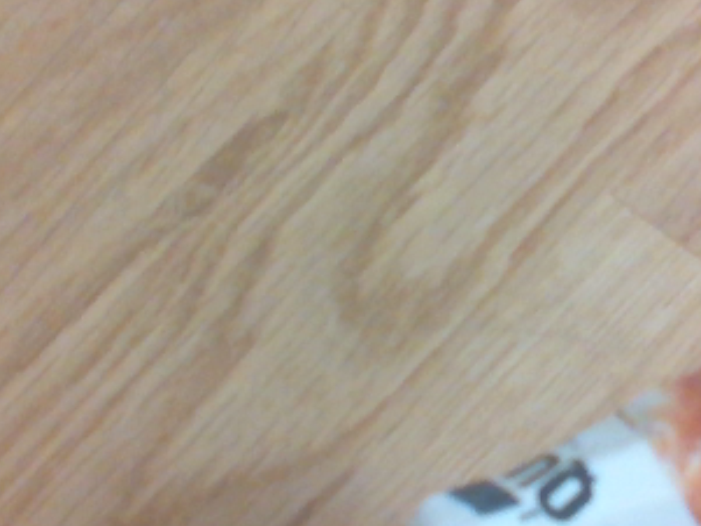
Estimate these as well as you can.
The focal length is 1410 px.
Depth of the surface at (525, 266) from the viewer (m)?
0.195
Depth of the surface at (147, 294) from the viewer (m)?
0.198
Depth of the surface at (12, 343) from the viewer (m)?
0.197
Depth of the surface at (238, 329) from the viewer (m)?
0.195
Depth of the surface at (15, 73) from the viewer (m)?
0.215
Depth of the surface at (201, 247) from the viewer (m)?
0.201
what is distance between the surface at (238, 329) and the surface at (15, 73)
(Unit: m)
0.055
